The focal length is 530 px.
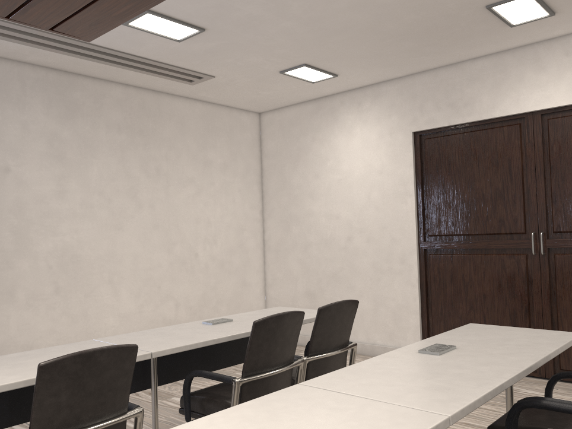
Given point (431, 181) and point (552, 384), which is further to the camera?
point (431, 181)

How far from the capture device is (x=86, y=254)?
197 inches

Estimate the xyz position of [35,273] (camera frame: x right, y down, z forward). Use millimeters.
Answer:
(-2208, 519, 4648)

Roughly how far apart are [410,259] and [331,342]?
8.48ft

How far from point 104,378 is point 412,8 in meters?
3.22

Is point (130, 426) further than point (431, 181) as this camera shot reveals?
No

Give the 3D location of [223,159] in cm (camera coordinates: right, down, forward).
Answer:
(-75, -66, 635)

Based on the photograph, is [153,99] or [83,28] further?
[153,99]

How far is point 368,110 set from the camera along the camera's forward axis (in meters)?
5.73

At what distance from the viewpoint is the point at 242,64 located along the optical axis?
493cm

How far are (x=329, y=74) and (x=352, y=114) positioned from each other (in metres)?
0.75

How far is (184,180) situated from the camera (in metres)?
5.90

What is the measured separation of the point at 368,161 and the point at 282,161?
128 centimetres

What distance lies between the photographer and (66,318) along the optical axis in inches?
190

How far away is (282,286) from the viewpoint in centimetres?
657

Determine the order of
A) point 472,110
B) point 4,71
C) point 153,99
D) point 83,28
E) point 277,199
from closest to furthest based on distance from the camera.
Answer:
1. point 83,28
2. point 4,71
3. point 472,110
4. point 153,99
5. point 277,199

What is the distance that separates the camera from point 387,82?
5.58m

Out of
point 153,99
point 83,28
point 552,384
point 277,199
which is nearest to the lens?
point 552,384

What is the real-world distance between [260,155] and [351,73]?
1.93 meters

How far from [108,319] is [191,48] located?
8.81 feet

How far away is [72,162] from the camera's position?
16.3 feet

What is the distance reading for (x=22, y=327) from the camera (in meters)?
4.54

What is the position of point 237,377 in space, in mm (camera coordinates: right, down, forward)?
(-458, 1540, 4974)
